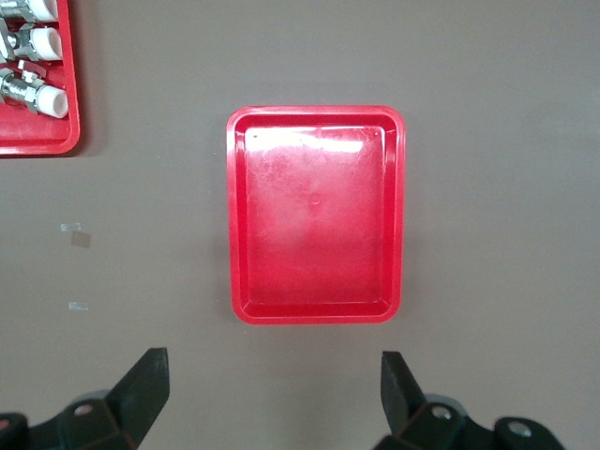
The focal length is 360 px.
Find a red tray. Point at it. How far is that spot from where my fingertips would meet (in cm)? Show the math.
Where the fingertips would meet: at (278, 358), depth ≈ 16.4 cm
Red tray: at (315, 172), depth ≈ 56.6 cm
Ahead = object depth - fingertip depth = 56.6 - 16.4 = 40.2 cm
Right of the fingertips ≈ 3.1 cm
Down from the fingertips ≈ -14.3 cm
Total distance = sqrt(ahead^2 + right^2 + down^2) = sqrt(40.2^2 + 3.1^2 + (-14.3)^2) = 42.8 cm
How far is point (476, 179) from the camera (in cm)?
57.1
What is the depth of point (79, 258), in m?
0.583
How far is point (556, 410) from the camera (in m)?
0.624
